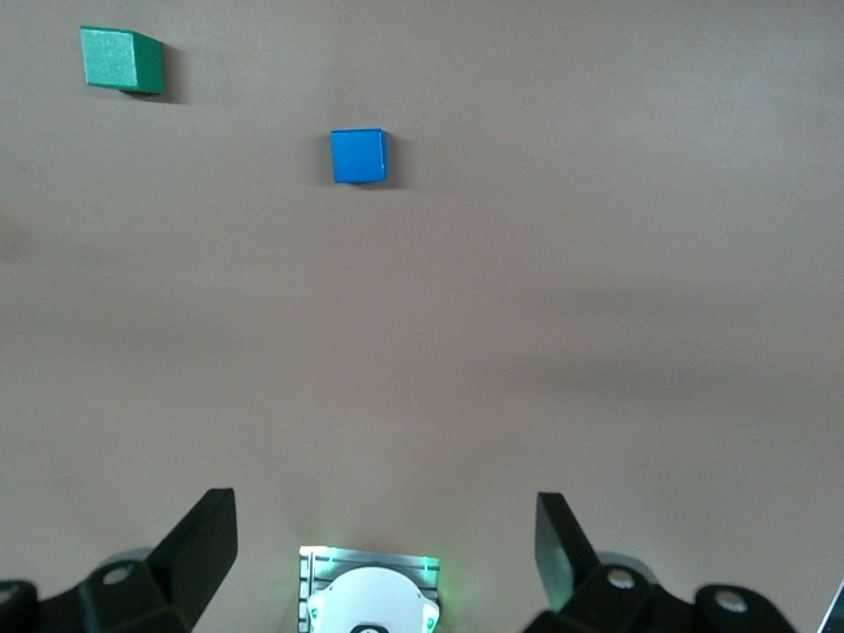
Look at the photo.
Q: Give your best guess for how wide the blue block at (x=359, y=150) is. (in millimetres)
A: 53mm
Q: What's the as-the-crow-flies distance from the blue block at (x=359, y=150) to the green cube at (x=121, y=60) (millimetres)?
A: Best guess: 232mm.
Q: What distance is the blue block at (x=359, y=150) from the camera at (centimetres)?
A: 49.8cm, roughly.
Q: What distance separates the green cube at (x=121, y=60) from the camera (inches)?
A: I'd estimate 18.5in.
